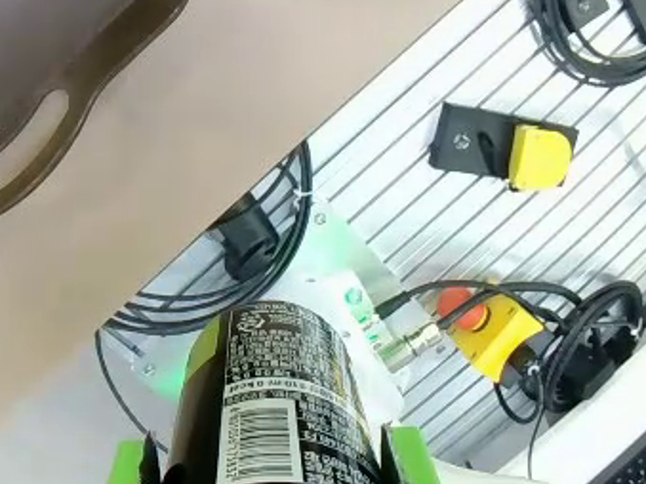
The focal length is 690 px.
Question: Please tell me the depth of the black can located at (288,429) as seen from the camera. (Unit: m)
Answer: 0.140 meters

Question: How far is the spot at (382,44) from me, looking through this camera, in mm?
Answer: 407 millimeters

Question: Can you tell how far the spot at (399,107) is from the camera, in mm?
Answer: 595 millimeters

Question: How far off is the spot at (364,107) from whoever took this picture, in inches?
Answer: 23.1 inches

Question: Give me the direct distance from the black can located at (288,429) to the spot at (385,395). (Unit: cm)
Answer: 50.7 centimeters

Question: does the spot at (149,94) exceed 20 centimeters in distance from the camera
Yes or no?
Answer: yes

